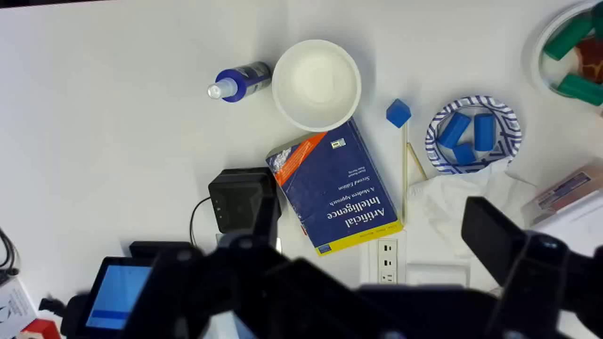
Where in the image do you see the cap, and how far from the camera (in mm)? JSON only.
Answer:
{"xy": [222, 88], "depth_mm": 508}

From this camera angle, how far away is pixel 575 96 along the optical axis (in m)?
0.552

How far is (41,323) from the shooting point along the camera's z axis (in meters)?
1.114

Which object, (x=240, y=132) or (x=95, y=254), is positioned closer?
(x=240, y=132)

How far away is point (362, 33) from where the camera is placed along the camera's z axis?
23.71 inches

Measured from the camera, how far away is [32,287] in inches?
42.18

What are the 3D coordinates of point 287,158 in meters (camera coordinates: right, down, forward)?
(-0.033, -0.025, 0.679)

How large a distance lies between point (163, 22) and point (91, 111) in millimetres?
282

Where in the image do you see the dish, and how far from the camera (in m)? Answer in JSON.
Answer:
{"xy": [538, 59], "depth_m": 0.547}

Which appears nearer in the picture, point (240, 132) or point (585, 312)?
point (585, 312)

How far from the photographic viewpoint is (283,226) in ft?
2.592

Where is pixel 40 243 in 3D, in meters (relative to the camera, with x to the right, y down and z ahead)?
(-0.750, 0.206, 0.984)

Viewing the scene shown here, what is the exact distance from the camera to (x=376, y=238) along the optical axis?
69.6cm

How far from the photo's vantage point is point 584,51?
20.96 inches

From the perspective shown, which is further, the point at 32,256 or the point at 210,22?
the point at 32,256

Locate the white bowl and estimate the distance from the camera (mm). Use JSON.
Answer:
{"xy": [318, 84], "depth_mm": 650}

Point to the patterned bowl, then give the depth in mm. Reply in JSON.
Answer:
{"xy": [513, 125], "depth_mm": 575}

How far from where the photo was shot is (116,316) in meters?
0.789

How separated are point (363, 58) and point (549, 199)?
0.410 m

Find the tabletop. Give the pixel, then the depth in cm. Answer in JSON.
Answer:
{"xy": [142, 132], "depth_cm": 77.0}

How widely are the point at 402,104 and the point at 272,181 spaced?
1.017ft

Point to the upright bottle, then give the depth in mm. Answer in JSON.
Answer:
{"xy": [254, 76], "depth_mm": 583}

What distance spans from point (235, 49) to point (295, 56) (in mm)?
124
